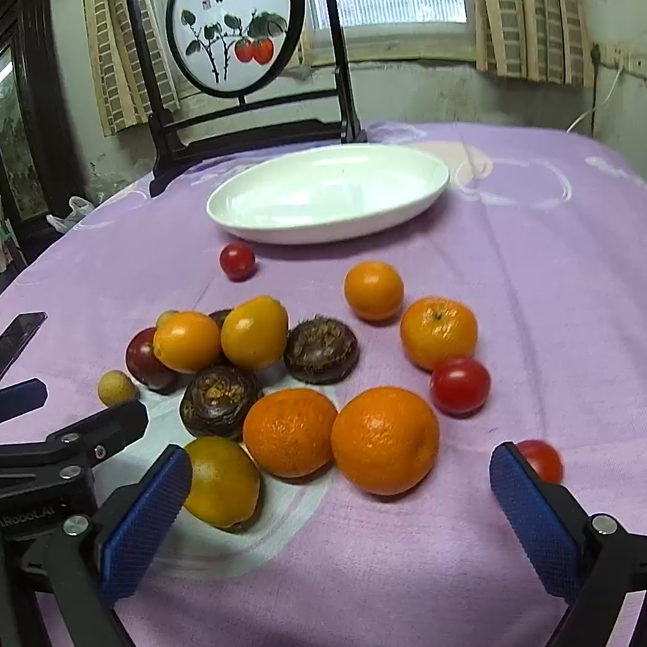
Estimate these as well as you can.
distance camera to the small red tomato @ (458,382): 16.8 centimetres
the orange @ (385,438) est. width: 4.3 centimetres
